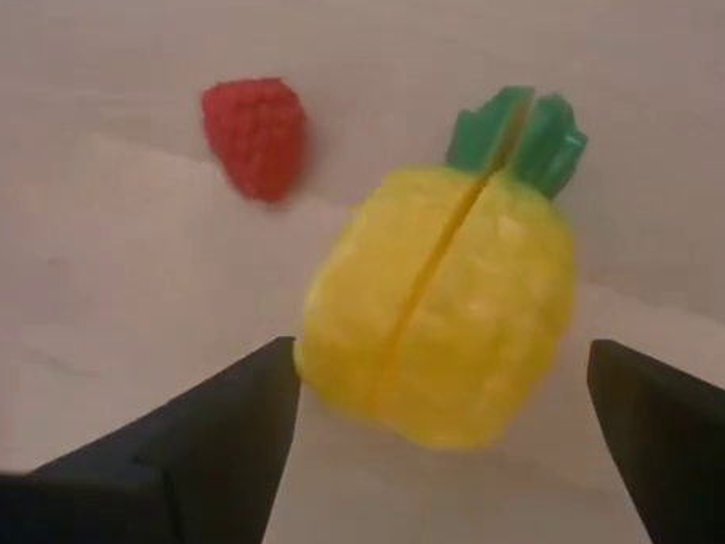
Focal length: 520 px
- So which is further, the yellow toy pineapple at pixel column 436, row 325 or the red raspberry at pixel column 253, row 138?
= red raspberry
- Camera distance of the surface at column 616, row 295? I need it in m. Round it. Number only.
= 0.12
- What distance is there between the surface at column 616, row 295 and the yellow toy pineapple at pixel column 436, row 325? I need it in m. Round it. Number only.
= 0.06
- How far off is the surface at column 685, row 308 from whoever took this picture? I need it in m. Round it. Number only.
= 0.12
